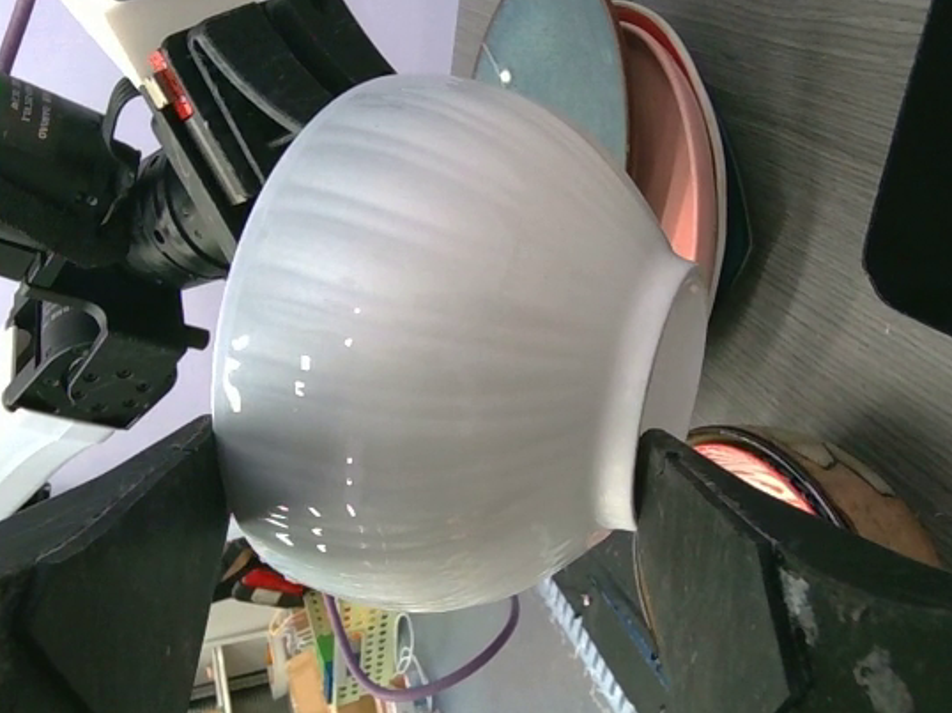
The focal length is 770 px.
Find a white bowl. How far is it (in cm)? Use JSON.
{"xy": [462, 326], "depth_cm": 11.5}
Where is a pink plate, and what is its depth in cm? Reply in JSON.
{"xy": [671, 167], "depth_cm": 32.1}
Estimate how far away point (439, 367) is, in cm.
11.4
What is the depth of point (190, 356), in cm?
79.5
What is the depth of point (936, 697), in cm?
5.4
